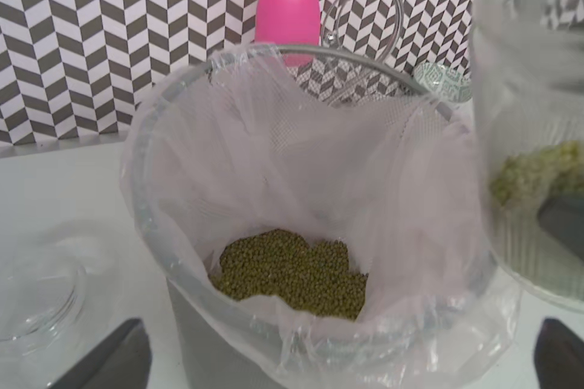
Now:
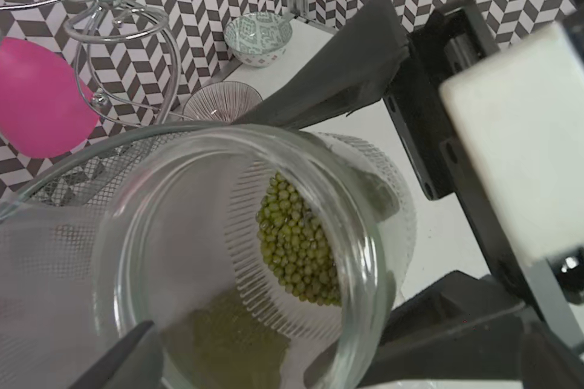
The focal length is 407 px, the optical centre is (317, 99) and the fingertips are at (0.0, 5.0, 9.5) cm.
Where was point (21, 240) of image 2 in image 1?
[259, 77]
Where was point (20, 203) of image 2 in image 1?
[274, 52]
